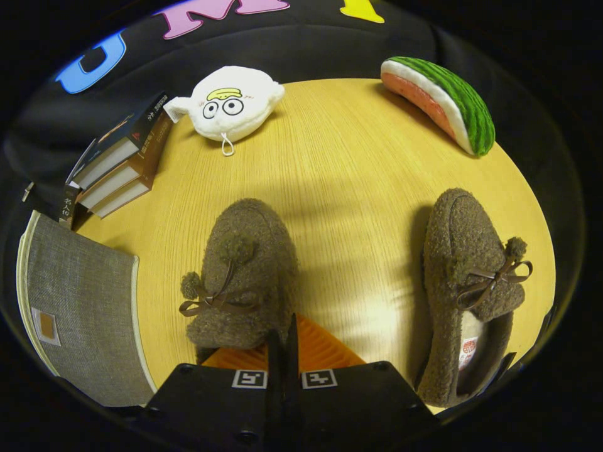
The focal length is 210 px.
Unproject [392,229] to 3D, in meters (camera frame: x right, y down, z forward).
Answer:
(0.097, 0.003, 0.205)

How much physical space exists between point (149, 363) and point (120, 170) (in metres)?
0.339

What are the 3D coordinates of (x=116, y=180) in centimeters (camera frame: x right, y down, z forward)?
(-30.4, -9.3, 23.1)

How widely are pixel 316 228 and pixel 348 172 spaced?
95 mm

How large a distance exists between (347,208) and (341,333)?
0.150 metres

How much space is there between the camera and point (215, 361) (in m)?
0.073

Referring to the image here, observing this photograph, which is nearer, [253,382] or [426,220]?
[253,382]

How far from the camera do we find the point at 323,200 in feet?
0.762

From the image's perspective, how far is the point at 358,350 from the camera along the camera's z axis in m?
0.156

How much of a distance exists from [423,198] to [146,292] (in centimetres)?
38.6

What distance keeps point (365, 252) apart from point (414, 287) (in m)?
0.066

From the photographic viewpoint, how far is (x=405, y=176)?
23.2 centimetres

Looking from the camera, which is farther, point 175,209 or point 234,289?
point 175,209

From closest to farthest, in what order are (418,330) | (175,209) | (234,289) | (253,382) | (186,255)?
1. (253,382)
2. (234,289)
3. (418,330)
4. (186,255)
5. (175,209)

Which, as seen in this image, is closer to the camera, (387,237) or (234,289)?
(234,289)

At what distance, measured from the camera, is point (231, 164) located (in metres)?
0.283

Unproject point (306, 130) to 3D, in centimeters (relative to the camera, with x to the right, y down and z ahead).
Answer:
(1.1, -17.5, 29.6)

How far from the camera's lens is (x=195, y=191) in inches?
10.67

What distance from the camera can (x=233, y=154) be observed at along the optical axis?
0.293 meters

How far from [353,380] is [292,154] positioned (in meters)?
0.287

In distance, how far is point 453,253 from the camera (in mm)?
131

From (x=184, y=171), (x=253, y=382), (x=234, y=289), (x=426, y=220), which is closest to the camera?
(x=253, y=382)

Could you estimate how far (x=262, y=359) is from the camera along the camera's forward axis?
81 mm
